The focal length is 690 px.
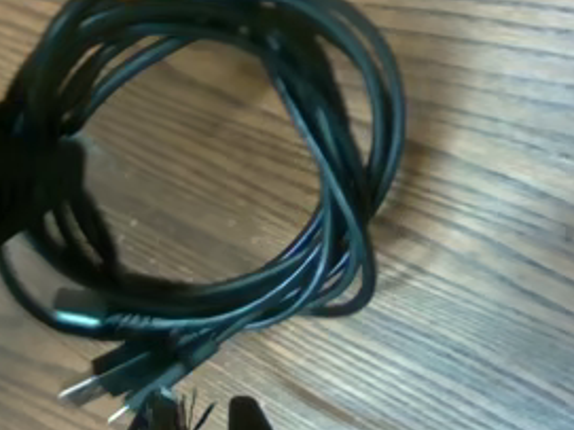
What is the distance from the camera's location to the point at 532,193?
0.763 feet

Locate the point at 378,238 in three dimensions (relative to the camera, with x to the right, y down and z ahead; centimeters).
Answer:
(3.3, 0.8, 25.9)

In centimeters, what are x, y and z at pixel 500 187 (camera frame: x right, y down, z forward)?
(7.1, -1.0, 23.7)

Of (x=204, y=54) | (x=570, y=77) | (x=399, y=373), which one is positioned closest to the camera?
(x=570, y=77)

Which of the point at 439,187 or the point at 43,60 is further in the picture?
the point at 439,187

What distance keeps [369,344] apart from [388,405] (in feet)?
0.078

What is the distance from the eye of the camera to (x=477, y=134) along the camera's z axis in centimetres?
23.8

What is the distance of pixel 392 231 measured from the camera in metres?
0.256

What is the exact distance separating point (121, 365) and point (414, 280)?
108mm

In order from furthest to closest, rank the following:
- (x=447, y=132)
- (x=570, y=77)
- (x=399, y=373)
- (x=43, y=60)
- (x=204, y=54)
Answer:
(x=204, y=54) → (x=399, y=373) → (x=447, y=132) → (x=570, y=77) → (x=43, y=60)

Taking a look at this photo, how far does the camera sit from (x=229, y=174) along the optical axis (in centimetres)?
28.6

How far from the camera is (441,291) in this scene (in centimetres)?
25.1

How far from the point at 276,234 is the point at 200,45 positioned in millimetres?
85

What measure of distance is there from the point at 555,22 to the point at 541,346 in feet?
0.345

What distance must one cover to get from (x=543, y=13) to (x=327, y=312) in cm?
13.0

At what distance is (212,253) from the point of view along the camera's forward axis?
0.296 metres

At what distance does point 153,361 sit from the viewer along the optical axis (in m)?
0.237

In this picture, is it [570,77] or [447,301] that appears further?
[447,301]

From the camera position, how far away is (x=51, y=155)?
0.180 m

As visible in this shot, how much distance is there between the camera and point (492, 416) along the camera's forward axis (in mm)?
249

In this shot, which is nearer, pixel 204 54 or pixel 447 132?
pixel 447 132

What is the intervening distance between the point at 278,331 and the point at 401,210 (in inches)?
2.90

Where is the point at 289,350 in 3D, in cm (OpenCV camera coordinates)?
(0.0, 5.5, 28.4)
